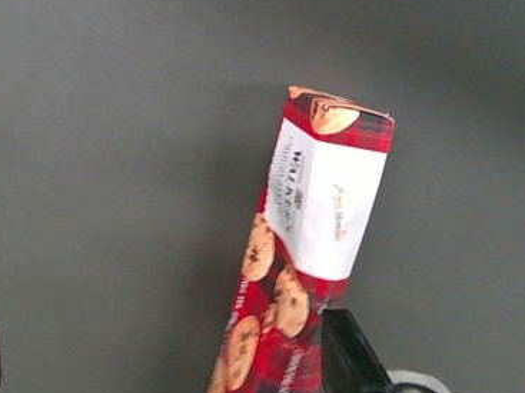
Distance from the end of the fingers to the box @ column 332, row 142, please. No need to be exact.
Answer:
About 17 cm
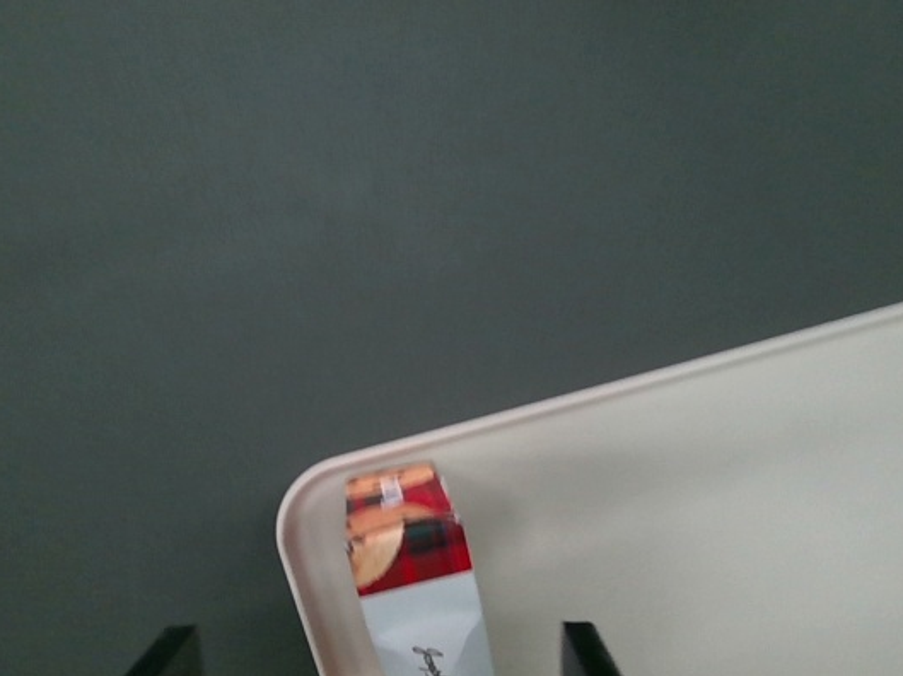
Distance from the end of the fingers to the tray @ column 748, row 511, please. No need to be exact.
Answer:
About 20 cm
